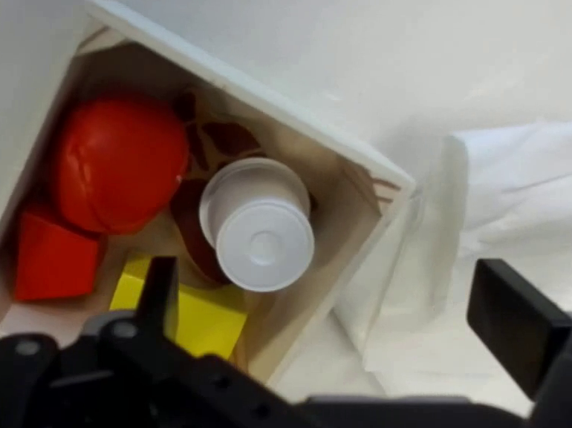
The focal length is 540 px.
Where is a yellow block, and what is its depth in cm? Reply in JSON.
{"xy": [204, 317], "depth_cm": 24.0}
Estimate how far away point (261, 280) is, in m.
0.207
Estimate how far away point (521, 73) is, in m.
0.253
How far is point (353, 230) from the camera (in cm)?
23.0
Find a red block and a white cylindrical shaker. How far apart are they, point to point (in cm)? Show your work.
Red block: at (57, 260), depth: about 22.8 cm
White cylindrical shaker: at (265, 245), depth: about 20.3 cm
Difference across the image: about 8.5 cm
Depth difference = 22.8 - 20.3 = 2.5 cm
Total distance = sqrt(difference across the image^2 + depth difference^2) = sqrt(8.5^2 + 2.5^2) = 8.9 cm
